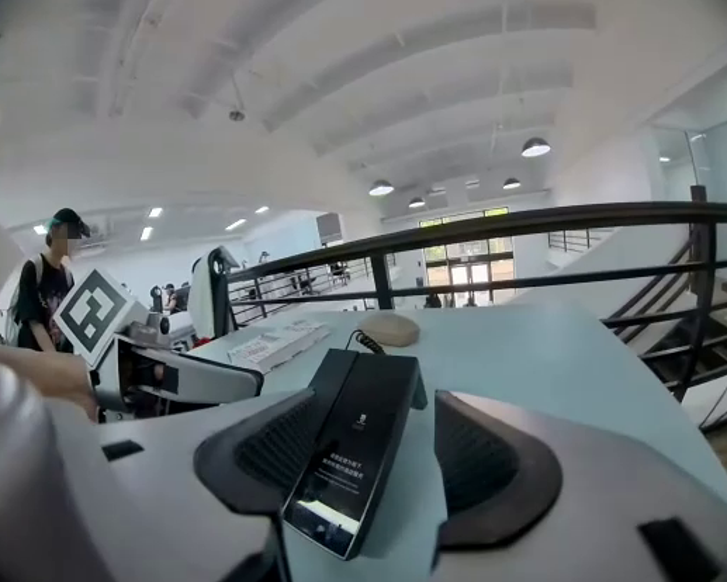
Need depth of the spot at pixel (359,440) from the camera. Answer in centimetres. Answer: 16.5 centimetres, roughly.
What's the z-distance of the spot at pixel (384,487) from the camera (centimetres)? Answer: Estimated at 13.3 centimetres.
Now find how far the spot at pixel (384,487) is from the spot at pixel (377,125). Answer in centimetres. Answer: The distance is about 521.7 centimetres.
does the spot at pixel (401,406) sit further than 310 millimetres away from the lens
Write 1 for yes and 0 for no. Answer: 0
